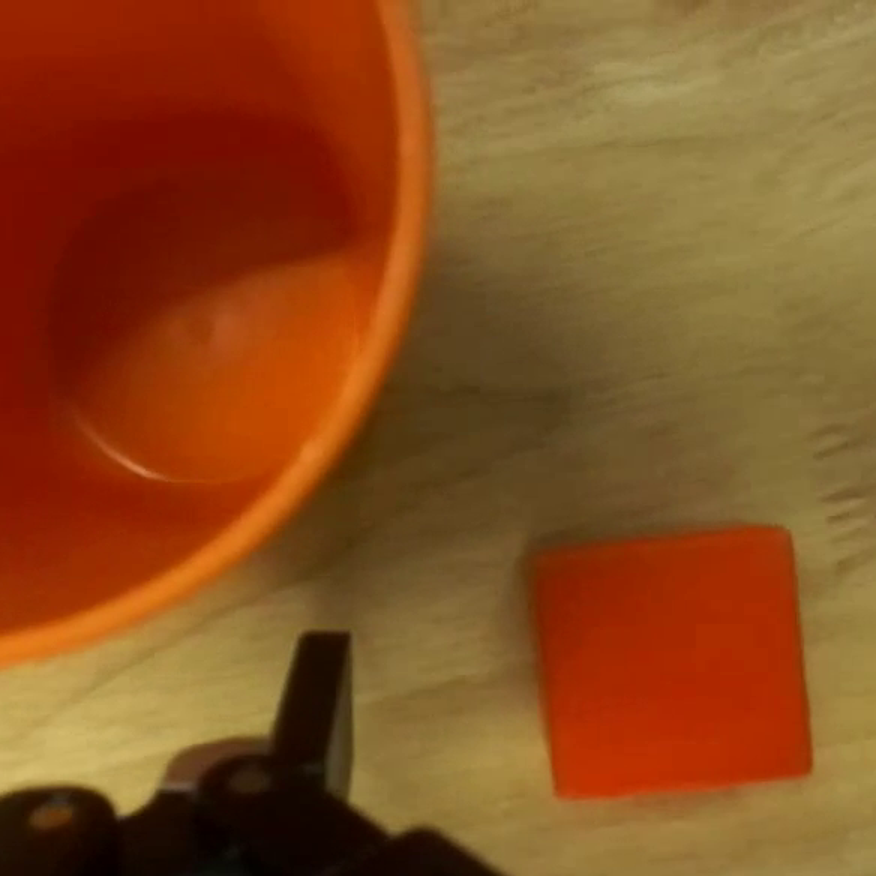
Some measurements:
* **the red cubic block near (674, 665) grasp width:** 1.3 inches
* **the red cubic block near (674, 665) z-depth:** 5.6 inches
